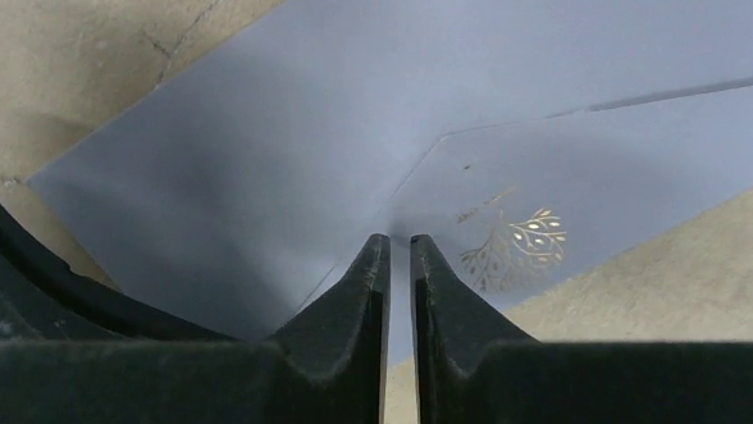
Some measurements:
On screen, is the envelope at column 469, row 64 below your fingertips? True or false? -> False
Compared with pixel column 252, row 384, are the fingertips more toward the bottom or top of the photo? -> Top
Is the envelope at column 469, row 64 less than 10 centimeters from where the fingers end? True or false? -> True
